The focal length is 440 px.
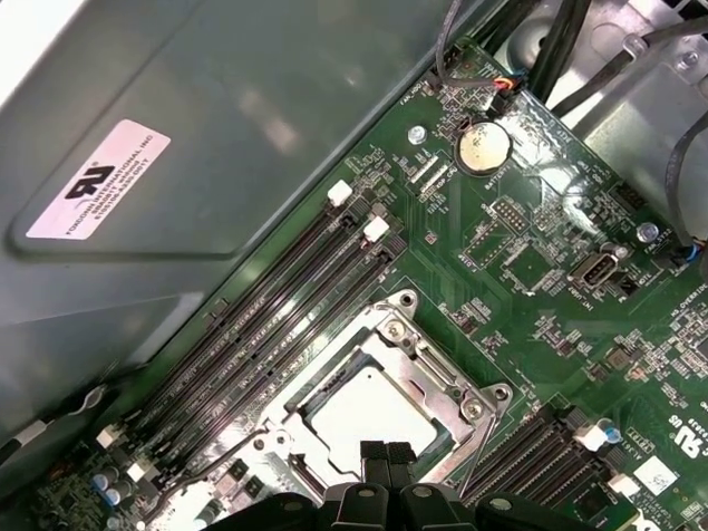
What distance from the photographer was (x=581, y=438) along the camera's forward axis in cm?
16.4

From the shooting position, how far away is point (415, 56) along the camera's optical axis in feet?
0.562

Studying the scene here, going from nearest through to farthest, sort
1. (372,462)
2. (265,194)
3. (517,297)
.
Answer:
1. (372,462)
2. (265,194)
3. (517,297)

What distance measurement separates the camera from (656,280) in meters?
0.177

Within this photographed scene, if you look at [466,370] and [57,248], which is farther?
[466,370]

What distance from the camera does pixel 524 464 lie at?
181 mm

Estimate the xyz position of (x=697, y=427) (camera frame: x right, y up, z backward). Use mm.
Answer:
(139, -66, -176)

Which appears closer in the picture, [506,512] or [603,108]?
[506,512]

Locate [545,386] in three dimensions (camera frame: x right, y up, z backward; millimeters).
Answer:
(80, -51, -183)

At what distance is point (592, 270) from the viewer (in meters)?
0.169

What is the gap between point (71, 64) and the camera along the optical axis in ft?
0.204

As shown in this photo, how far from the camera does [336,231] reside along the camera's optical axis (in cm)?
18.8

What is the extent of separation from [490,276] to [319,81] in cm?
10.5

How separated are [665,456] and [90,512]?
26.1 cm

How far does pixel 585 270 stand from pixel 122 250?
159 mm

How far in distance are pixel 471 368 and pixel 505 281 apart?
40 millimetres

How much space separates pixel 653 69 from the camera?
18.8 cm

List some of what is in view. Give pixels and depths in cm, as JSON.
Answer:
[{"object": "cpu cover", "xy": [419, 353], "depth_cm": 18.3}]
